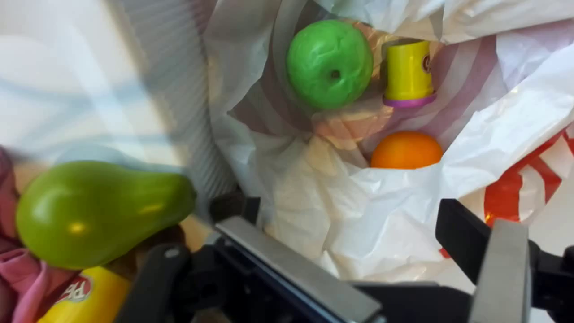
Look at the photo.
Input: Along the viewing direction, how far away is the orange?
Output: ~356 millimeters.
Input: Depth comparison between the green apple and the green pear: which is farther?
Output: The green apple.
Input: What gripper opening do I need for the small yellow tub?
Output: ~39 millimeters.
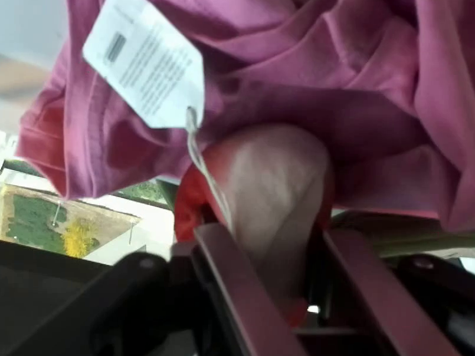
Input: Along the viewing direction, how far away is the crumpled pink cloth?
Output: ~127 millimeters.
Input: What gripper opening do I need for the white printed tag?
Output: ~30 millimeters.
